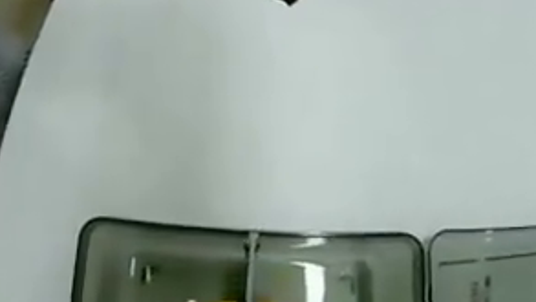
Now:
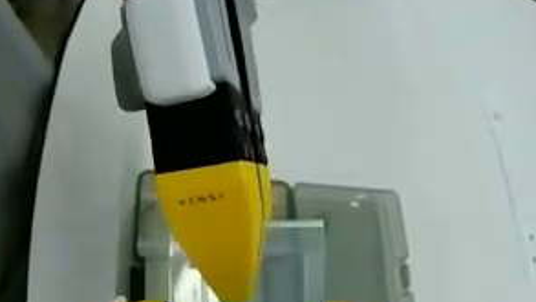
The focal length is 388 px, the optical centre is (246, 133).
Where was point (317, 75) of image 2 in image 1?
[450, 21]
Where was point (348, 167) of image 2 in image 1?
[515, 176]
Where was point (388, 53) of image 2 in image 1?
out of view
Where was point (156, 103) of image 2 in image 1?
moved
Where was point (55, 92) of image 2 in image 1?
[23, 80]
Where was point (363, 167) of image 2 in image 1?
out of view
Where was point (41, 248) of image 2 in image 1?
out of view
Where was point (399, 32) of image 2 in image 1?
out of view
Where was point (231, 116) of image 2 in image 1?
moved
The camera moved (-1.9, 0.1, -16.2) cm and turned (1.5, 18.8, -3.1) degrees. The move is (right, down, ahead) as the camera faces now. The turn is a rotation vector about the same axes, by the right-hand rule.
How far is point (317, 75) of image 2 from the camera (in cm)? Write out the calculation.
In image 1: (450, 21)
Lens distortion: too large to triangulate
Estimated depth ≈ 41.5 cm
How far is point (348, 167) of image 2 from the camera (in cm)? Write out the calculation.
In image 1: (515, 176)
Lens distortion: too large to triangulate
Estimated depth ≈ 37.3 cm
